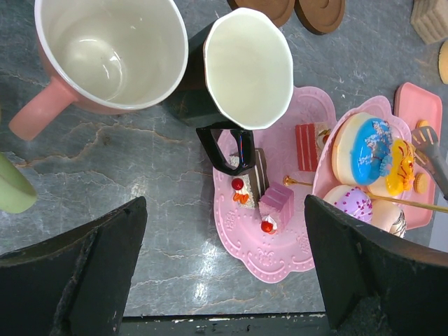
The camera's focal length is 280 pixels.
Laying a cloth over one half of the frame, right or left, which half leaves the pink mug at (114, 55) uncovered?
Right.
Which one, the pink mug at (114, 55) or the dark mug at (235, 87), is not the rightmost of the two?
The pink mug.
